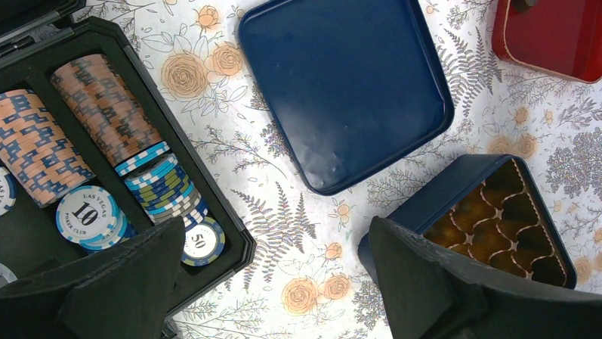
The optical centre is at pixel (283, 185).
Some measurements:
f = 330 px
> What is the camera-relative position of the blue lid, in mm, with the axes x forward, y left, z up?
321, -59, 129
